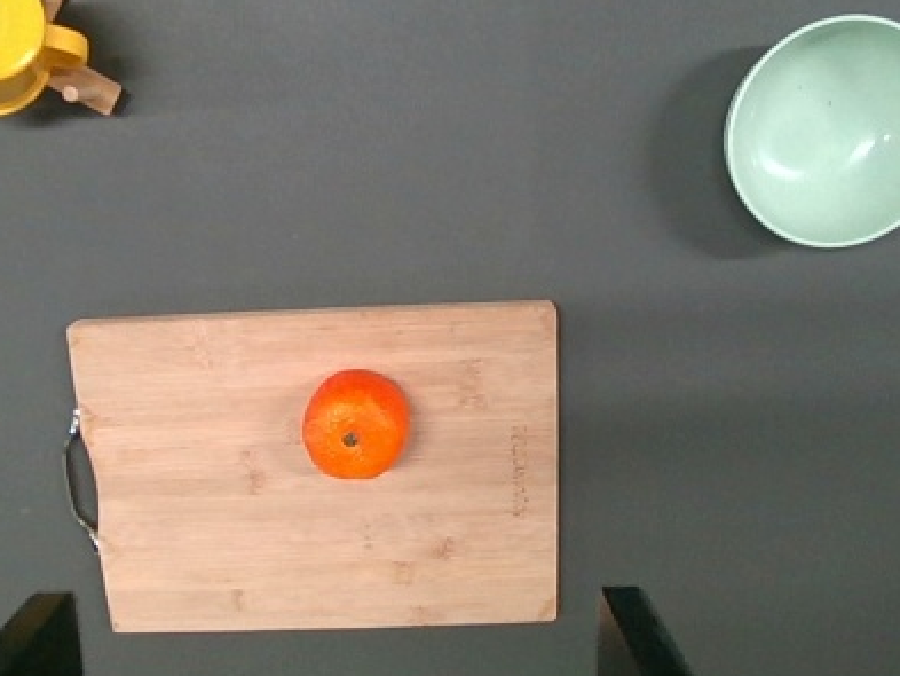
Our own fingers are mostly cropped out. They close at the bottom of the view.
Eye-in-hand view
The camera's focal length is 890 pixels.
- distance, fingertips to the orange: 0.390 m
